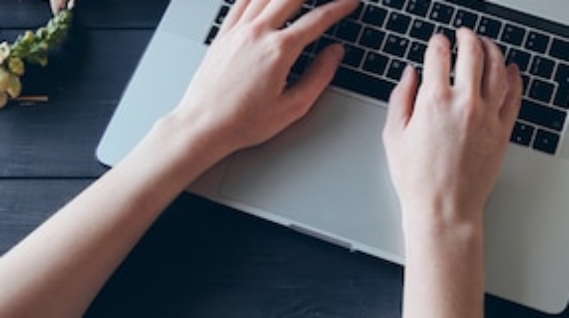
Taking depth into account, what's the distance between the laptop trackpad at pixel [323, 177] and the laptop keyboard at pixel [410, 30] (metres)?
0.13
